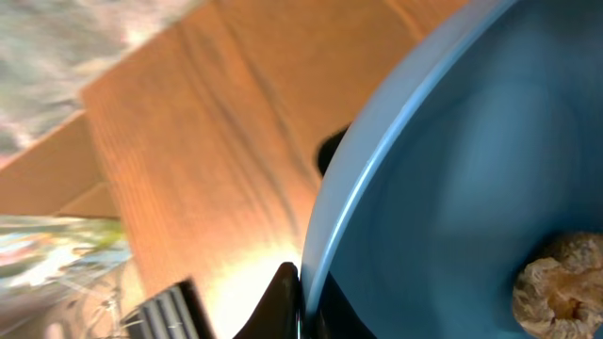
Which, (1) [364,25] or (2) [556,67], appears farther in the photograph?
(1) [364,25]

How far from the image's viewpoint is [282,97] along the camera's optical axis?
389 mm

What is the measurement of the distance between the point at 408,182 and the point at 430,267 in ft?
0.151

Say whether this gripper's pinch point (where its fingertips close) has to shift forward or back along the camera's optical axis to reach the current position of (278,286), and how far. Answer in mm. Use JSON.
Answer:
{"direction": "back", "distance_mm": 20}

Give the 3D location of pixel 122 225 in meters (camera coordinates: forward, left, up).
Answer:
(0.414, 0.247, -0.076)

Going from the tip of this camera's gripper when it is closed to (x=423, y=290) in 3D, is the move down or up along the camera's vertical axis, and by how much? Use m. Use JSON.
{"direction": "down", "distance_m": 0.022}

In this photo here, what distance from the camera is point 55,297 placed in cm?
129.7

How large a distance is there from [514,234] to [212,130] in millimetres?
351

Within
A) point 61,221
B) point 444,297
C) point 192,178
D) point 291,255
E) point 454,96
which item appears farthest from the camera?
point 61,221

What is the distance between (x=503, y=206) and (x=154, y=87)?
456mm

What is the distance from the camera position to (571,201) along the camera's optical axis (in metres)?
0.150

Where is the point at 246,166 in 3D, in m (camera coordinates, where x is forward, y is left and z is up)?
(0.383, 0.072, 0.005)

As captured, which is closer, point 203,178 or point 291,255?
point 291,255

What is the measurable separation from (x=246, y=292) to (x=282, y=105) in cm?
22.8

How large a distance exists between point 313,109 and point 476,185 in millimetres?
264

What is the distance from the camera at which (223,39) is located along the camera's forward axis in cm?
42.9

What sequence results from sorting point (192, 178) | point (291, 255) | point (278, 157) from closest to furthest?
point (291, 255), point (278, 157), point (192, 178)

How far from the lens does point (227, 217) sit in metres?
0.376

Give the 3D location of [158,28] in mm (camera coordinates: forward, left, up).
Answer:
(462, 221, 215)

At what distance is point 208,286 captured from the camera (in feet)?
1.198

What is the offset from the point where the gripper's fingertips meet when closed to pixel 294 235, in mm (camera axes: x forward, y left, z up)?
(256, 10, -42)

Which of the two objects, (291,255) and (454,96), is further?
(291,255)

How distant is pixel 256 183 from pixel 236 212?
1.72 inches

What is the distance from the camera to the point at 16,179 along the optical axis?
605mm

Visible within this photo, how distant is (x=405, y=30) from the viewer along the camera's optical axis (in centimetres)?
36.6

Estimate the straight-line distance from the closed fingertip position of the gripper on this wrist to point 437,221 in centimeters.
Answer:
7.2

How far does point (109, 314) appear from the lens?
1.304 meters
